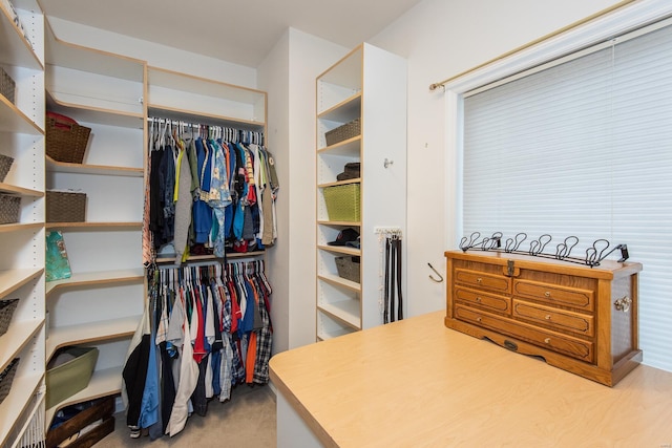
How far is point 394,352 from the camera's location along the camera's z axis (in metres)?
1.10

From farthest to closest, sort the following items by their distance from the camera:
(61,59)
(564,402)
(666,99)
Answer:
1. (61,59)
2. (666,99)
3. (564,402)

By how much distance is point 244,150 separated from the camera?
7.52ft

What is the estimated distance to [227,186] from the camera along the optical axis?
2.14 metres

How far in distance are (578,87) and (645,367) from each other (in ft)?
3.52

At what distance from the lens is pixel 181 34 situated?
224cm

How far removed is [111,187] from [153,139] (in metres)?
0.51

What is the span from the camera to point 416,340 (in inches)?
47.4

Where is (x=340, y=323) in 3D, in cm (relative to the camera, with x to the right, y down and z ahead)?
(4, 77, 235)

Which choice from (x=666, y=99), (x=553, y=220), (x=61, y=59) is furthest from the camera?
(x=61, y=59)

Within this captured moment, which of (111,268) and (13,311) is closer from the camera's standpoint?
(13,311)

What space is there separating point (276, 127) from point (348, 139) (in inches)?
28.0

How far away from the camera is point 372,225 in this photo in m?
1.84

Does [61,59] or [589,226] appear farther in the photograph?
[61,59]

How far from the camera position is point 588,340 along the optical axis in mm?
911

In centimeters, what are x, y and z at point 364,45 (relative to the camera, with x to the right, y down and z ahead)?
(17, -105, 178)

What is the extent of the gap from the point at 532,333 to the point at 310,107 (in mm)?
1958

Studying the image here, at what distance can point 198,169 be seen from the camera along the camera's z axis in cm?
209

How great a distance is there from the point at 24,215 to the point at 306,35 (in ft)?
6.60

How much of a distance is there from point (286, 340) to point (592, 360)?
181 centimetres

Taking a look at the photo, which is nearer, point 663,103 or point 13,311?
point 663,103

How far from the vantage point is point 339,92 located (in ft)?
7.68

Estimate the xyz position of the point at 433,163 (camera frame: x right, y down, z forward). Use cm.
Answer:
(57, -36, 177)
